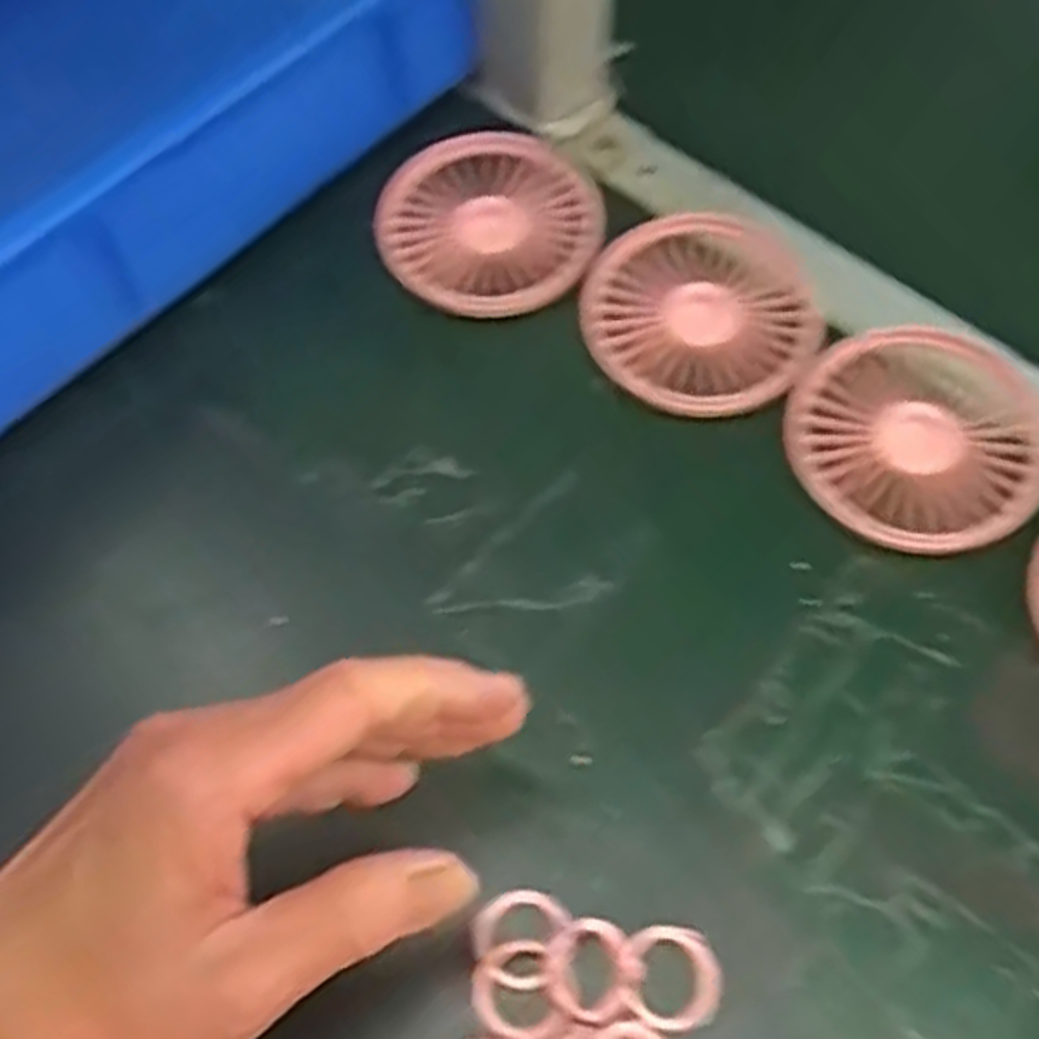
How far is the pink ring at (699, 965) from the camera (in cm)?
31.5
